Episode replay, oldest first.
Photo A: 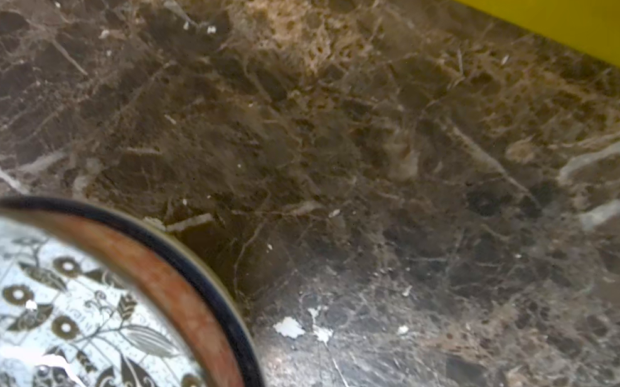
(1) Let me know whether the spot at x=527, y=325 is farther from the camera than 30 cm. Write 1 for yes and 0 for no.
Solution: 0
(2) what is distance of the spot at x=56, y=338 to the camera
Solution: Its depth is about 13.4 cm.
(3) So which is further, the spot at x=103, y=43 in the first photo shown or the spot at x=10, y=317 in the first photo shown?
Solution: The spot at x=103, y=43 in the first photo shown is deeper.
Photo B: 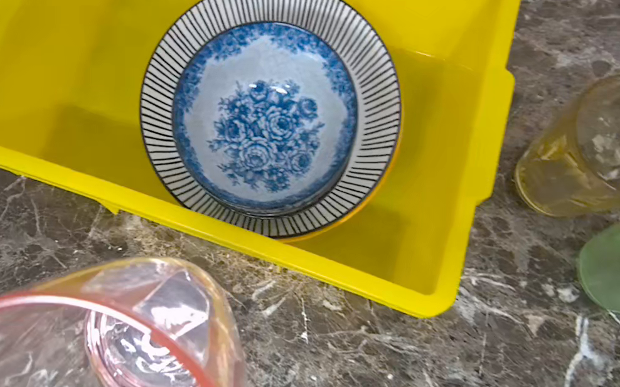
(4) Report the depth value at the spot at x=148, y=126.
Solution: The camera is 31.7 cm from the spot at x=148, y=126.
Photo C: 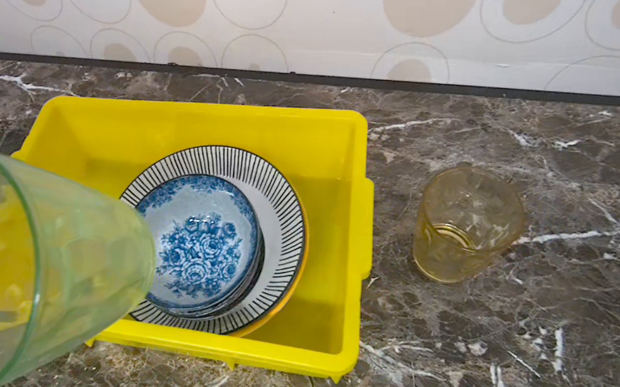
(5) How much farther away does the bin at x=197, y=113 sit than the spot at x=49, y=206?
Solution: It's 30.4 cm deeper.
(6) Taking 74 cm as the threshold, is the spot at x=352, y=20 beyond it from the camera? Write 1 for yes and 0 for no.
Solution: 0
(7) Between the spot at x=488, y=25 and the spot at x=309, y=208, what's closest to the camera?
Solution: The nearer one is the spot at x=309, y=208.
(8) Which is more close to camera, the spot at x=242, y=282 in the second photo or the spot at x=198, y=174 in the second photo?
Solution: Pretty sure it's the spot at x=198, y=174 in the second photo.
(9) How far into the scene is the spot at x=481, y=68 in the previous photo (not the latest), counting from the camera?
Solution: 32.4 cm, roughly.
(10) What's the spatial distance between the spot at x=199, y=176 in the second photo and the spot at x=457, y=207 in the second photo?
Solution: My estimate is 16.5 cm.
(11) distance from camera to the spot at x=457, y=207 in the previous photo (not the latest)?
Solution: 28.8 cm, roughly.
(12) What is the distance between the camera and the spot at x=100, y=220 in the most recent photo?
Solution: About 17.0 cm.
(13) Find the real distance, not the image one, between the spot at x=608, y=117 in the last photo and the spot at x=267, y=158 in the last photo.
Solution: roughly 41.3 cm
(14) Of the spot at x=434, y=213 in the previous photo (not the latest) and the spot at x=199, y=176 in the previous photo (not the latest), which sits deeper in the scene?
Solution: That would be the spot at x=434, y=213 in the previous photo (not the latest).
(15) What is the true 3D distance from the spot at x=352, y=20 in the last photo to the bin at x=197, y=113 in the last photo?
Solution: 25.5 cm
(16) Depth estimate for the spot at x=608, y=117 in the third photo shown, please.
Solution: It's about 57.5 cm away.
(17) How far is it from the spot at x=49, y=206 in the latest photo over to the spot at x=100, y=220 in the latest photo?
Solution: Roughly 2.7 cm in a straight line.
